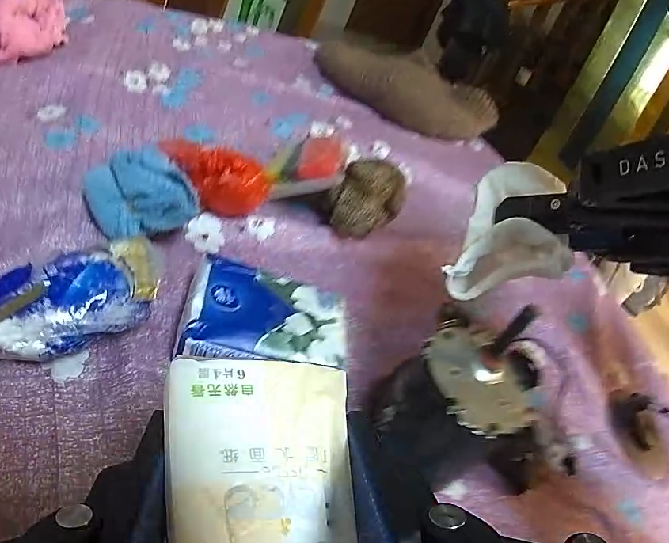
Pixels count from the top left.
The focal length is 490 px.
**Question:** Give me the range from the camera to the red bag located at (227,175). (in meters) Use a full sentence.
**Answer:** The distance from the camera to the red bag located at (227,175) is 0.263 m.

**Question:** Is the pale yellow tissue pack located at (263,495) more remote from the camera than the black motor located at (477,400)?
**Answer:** no

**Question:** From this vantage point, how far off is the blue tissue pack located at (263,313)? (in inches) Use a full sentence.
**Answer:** Measured from the camera, the blue tissue pack located at (263,313) is 8.3 in away.

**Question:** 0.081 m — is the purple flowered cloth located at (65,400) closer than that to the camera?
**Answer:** no

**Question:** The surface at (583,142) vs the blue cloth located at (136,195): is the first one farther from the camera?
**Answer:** yes

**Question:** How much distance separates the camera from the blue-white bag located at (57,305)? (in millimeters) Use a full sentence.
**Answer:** Along the camera's viewing axis, the blue-white bag located at (57,305) is 162 mm out.

